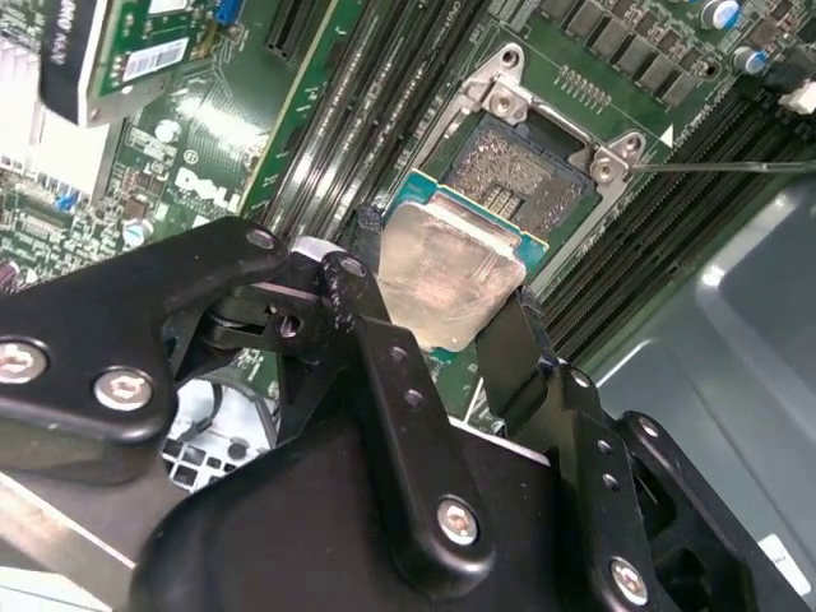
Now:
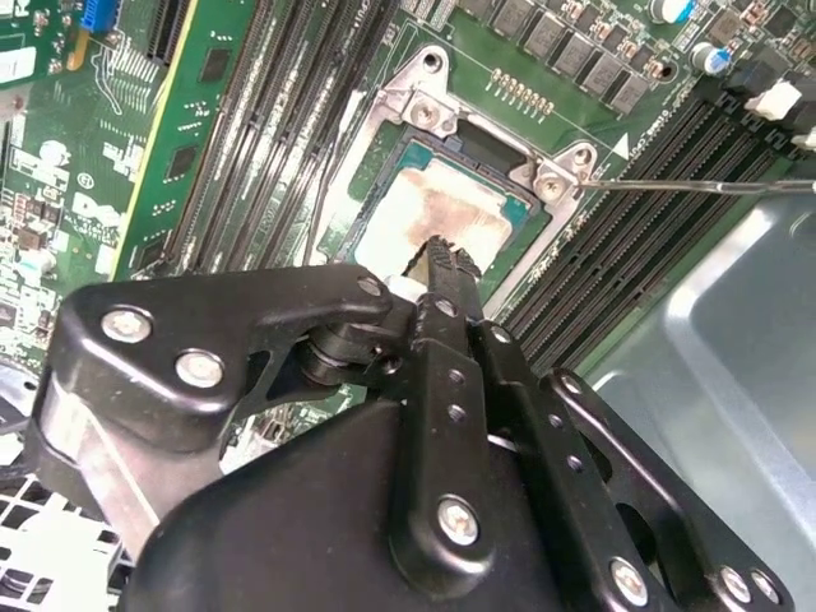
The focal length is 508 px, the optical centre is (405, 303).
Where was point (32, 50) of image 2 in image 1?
[186, 40]
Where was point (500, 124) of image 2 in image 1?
[564, 114]
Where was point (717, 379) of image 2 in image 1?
[746, 340]
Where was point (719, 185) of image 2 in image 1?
[764, 164]
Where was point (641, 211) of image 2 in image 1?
[682, 193]
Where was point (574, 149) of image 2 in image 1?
[626, 138]
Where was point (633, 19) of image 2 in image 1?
[684, 25]
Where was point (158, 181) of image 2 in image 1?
[274, 156]
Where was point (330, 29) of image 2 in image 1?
[428, 28]
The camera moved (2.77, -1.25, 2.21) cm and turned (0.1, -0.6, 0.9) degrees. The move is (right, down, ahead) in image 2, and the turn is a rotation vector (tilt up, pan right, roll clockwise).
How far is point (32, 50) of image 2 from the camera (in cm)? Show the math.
Match in image 1: (186, 40)
Lens distortion: small
With the camera's turn undone = (186, 40) rotated by (-0.1, 0.6, -0.9) degrees = (188, 46)
Disparity in x = 188 − 32 = 156 px
Pixels from centre = 188 − 405 = -217 px
Depth = (focal length × move right − pixels from centre × move ahead) / disparity = (508 × 2.77 − (-217) × 2.21) / 156 = (1407.16 − (-479.57)) / 156 = 1886.73 / 156 = 12.1 cm
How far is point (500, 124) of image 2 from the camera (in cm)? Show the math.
Match in image 1: (564, 114)
Lens distortion: small
With the camera's turn undone = (564, 114) rotated by (-0.1, 0.6, -0.9) degrees = (567, 112)
Disparity in x = 567 − 500 = 67 px
Pixels from centre = 567 − 405 = 162 px
Depth = (focal length × move right − pixels from centre × move ahead) / disparity = (508 × 2.77 − 162 × 2.21) / 67 = (1407.16 − 358.02) / 67 = 1049.14 / 67 = 15.7 cm
